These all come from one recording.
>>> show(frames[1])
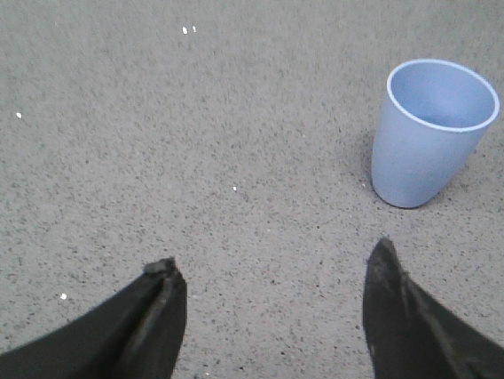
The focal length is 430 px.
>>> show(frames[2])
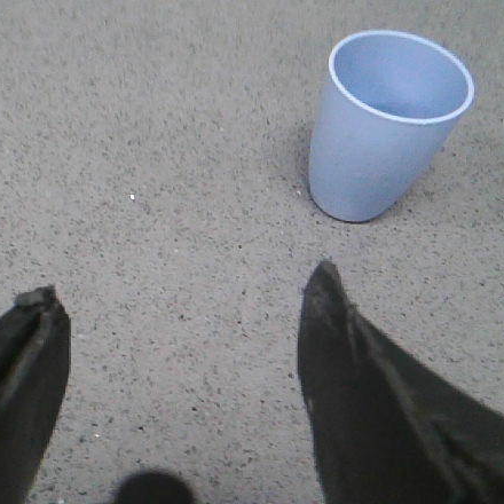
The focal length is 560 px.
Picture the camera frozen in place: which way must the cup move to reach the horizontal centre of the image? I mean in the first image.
left
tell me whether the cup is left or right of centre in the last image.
right
